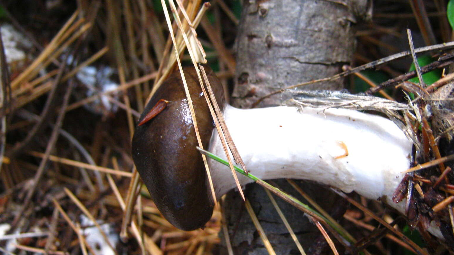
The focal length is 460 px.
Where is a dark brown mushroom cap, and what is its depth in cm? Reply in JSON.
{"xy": [176, 150], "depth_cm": 11.6}
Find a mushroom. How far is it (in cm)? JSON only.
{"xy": [274, 155], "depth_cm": 12.6}
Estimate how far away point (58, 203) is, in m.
0.175
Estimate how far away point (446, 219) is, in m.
0.116
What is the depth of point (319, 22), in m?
0.140
